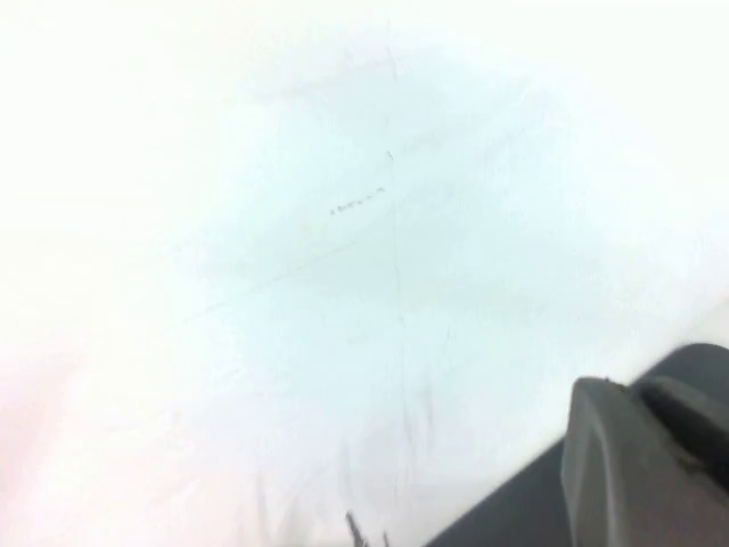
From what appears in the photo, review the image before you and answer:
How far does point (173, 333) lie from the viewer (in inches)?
11.99

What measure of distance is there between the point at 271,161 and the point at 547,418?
334mm

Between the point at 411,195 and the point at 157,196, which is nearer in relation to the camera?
the point at 157,196

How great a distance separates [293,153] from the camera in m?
0.301

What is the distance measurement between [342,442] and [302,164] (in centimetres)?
17.7

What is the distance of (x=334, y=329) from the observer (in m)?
0.362

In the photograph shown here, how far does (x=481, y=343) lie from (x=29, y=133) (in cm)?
29.5

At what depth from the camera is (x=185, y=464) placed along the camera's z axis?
1.121 feet

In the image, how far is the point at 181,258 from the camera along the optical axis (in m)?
0.291

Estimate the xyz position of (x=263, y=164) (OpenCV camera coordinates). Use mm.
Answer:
(-41, -53, 295)

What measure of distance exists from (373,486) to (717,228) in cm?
35.0

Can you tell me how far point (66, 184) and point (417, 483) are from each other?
31.0 cm

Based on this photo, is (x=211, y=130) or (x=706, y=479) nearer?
(x=706, y=479)

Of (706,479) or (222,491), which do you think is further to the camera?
(222,491)

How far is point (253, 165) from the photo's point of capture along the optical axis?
292 millimetres

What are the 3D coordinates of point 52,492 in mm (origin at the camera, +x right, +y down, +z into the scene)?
(-135, 89, 305)

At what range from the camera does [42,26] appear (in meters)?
0.227

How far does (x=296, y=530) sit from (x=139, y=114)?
0.859 feet

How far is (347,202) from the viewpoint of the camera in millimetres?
331

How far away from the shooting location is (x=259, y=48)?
0.273 m

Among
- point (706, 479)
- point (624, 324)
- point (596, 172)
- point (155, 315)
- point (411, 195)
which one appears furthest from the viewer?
point (624, 324)

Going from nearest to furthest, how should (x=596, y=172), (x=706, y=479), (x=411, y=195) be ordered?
(x=706, y=479) < (x=411, y=195) < (x=596, y=172)

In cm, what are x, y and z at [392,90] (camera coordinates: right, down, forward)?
(1.5, -9.1, 31.9)
